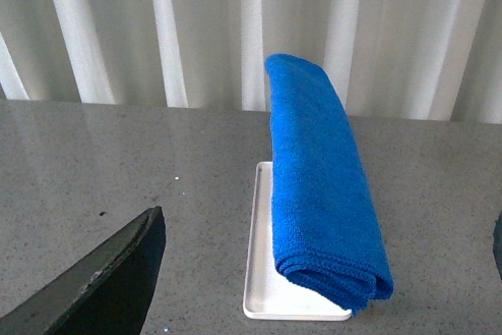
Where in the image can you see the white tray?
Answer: (268, 285)
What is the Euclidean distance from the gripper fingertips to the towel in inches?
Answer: 10.6 inches.
